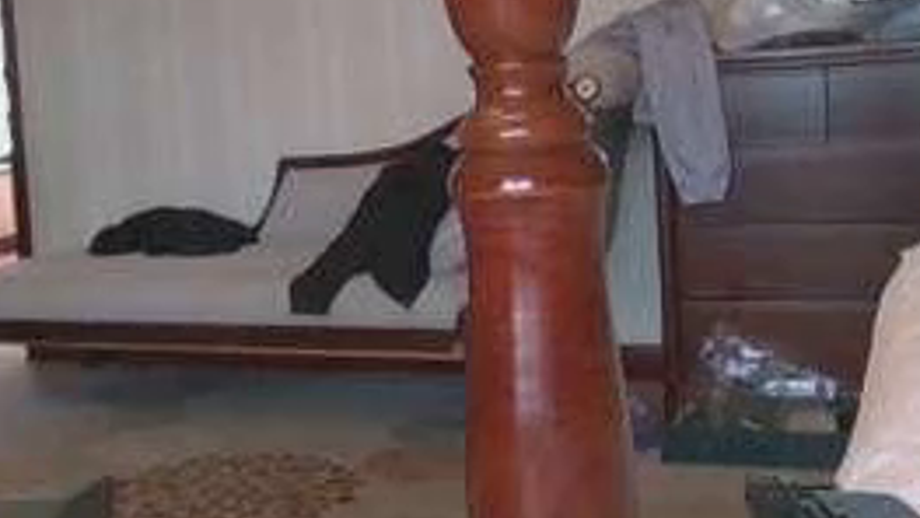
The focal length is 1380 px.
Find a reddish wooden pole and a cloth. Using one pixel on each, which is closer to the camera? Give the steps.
Reddish wooden pole: at (550, 456), depth ≈ 76.1 cm
Cloth: at (155, 229), depth ≈ 415.8 cm
Compare the depths: 76.1 < 415.8
Closer: reddish wooden pole
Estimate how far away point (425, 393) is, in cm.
375.1
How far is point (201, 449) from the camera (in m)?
3.329
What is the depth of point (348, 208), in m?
3.932
